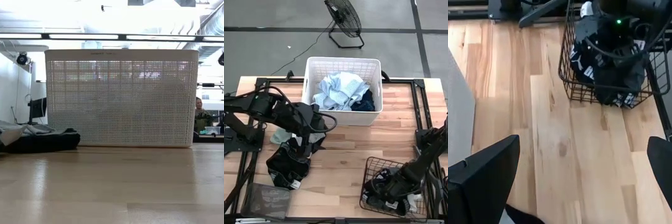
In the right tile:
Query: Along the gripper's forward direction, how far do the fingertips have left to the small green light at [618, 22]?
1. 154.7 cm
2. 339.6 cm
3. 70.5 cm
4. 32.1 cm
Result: 4
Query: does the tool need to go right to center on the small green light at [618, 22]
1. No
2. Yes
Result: 2
